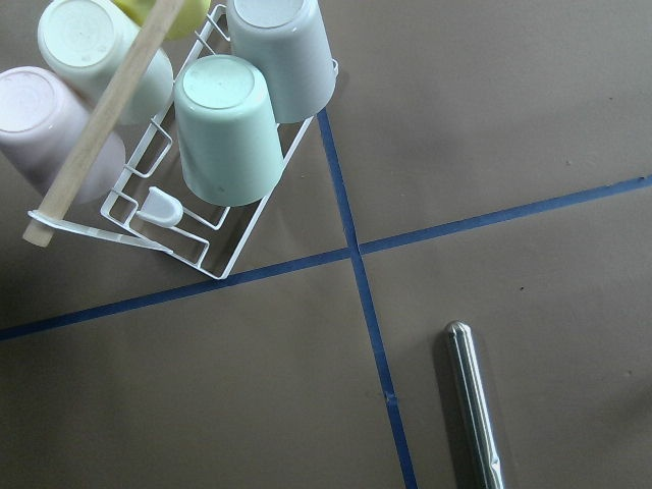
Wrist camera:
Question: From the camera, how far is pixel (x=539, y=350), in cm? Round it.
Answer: about 41 cm

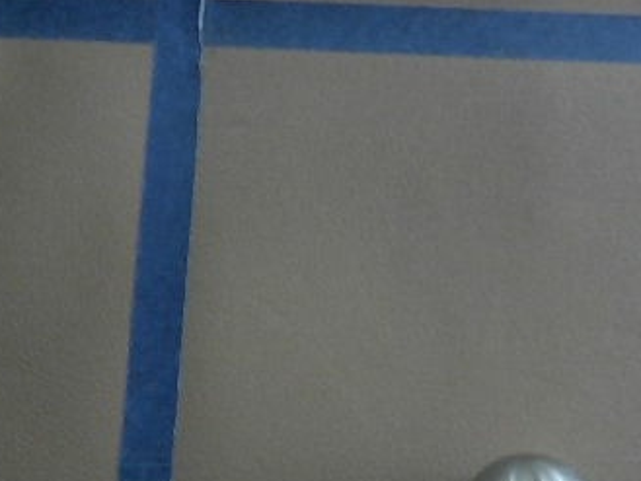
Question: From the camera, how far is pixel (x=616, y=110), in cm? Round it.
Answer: about 17 cm

